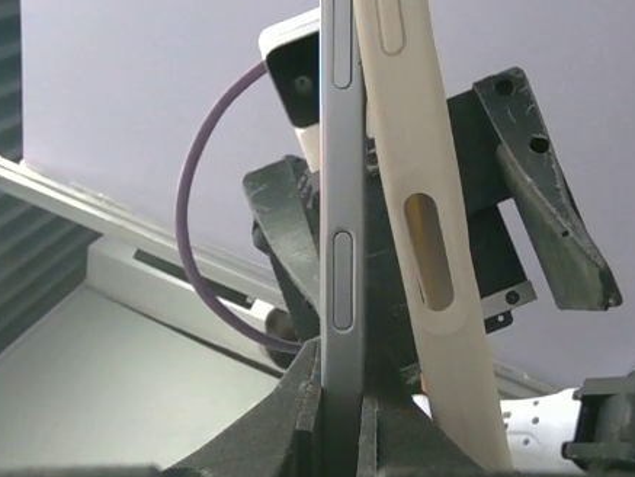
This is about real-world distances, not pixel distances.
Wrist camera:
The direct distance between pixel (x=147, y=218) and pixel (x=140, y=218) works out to 11 millimeters.
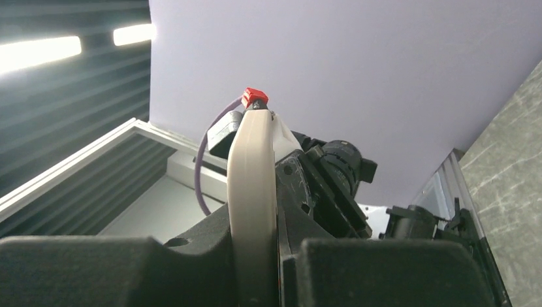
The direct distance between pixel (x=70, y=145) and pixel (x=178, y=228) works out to 1414 millimeters.
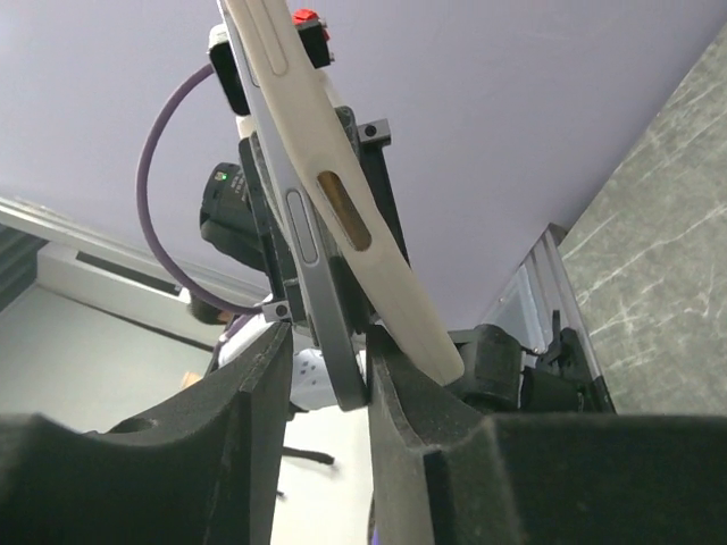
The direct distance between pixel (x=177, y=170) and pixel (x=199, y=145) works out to 59 millimeters.
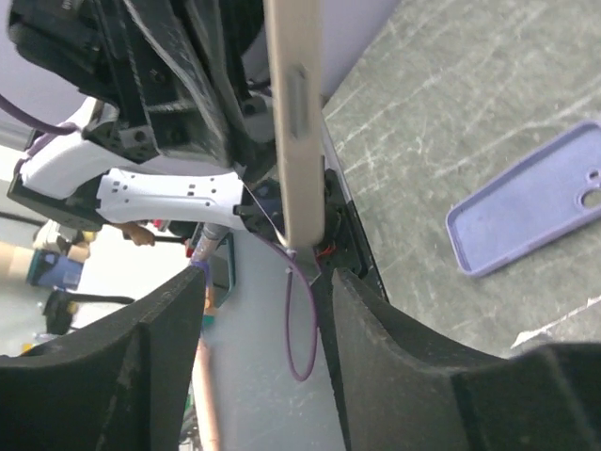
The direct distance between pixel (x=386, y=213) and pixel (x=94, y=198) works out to 368 millimeters.
